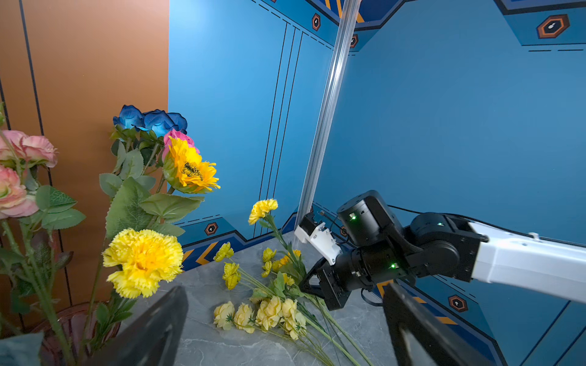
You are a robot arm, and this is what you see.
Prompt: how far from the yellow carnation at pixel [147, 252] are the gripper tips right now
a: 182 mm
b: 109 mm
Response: a: 182 mm

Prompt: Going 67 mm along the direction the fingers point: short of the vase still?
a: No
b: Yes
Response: b: Yes

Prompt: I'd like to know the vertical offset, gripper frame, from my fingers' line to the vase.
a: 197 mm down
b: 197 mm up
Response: a: 197 mm down

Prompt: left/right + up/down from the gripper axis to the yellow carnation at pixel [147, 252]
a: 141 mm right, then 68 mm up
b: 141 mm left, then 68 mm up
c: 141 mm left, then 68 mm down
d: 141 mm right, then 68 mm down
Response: c: 141 mm left, then 68 mm down

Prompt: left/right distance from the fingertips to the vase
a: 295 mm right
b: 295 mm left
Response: b: 295 mm left

